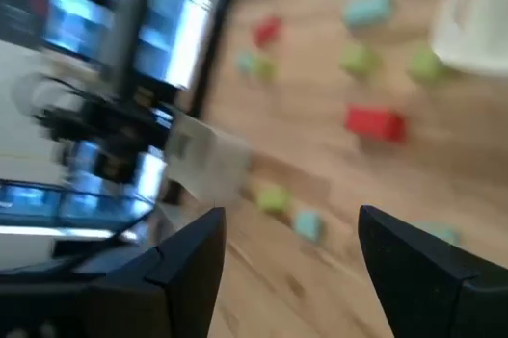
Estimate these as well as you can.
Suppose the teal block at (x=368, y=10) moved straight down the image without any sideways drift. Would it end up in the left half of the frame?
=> No
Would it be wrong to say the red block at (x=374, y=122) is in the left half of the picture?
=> Yes
